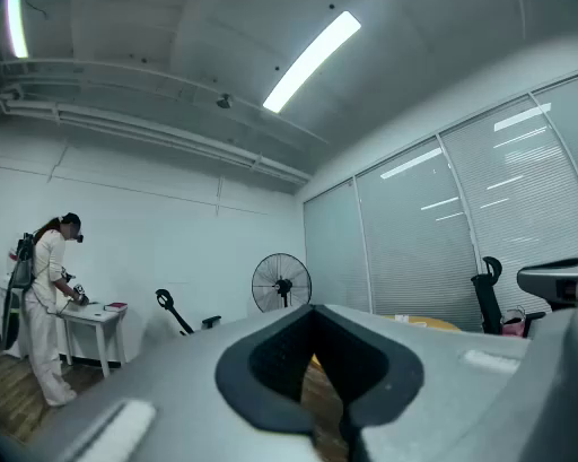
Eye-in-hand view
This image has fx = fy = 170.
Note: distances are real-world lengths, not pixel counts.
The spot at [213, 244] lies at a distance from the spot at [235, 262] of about 0.37 m.
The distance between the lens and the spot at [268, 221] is 2.63 m.
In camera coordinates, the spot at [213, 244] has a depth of 2.15 m.
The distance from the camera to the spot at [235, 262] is 2.25 m.
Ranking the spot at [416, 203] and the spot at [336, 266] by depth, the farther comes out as the spot at [336, 266].
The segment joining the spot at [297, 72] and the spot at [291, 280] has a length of 2.09 m.
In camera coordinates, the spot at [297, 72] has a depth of 1.12 m.
